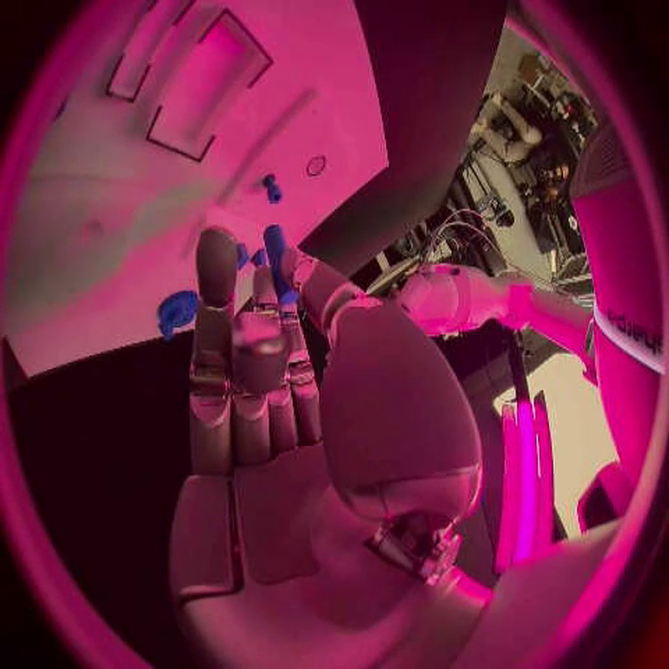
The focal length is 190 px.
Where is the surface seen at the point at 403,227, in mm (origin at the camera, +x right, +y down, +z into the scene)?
(227, -265, 522)

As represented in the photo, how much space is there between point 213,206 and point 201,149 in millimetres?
64

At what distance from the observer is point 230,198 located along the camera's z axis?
0.141m

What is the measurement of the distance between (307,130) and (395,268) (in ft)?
4.830

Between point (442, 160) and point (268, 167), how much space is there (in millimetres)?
341

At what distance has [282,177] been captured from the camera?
0.506ft

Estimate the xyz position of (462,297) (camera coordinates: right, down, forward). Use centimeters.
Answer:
(23.5, -5.3, 28.5)

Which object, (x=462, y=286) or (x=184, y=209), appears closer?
(x=184, y=209)

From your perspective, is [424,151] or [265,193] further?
[424,151]

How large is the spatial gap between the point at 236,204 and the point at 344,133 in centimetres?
12.1

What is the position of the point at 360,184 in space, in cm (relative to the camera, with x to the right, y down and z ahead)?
(4.4, -17.5, 23.9)

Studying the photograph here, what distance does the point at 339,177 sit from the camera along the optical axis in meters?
0.202

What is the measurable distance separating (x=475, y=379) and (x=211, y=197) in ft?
9.513

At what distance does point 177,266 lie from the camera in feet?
0.529

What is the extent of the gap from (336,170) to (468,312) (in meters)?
0.297

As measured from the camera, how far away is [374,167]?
0.219 m

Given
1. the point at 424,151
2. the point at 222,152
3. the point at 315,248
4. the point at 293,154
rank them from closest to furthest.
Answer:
1. the point at 222,152
2. the point at 293,154
3. the point at 424,151
4. the point at 315,248

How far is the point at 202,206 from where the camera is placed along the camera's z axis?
0.129 m

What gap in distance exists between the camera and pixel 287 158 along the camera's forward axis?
0.138 metres

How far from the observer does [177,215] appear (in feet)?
0.383

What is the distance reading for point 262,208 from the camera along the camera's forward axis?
0.175m

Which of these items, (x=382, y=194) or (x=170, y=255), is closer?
(x=170, y=255)

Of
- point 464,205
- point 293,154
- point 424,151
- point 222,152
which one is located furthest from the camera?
point 464,205
